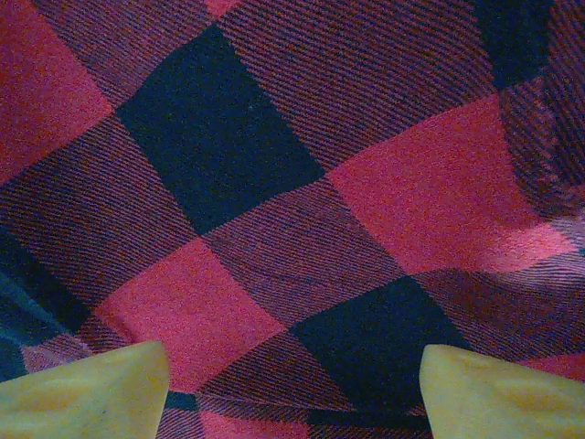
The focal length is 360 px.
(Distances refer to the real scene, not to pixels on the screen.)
Prompt: how far is it the spot at (452, 30) to the spot at (0, 316)
Response: 0.133 meters

Prompt: Estimate depth: the spot at (360, 251).
Response: 0.094 meters

Prompt: The spot at (0, 316) or the spot at (509, 378), farther from camera?
Response: the spot at (0, 316)

Prompt: How far is the spot at (452, 30) from me, looking through this camera?
Response: 0.069 meters

Prompt: How far into the scene is the spot at (147, 37), counting from the camera?
Response: 0.080 meters

Prompt: What depth does the camera see the spot at (361, 210) at?
Response: 0.089 meters

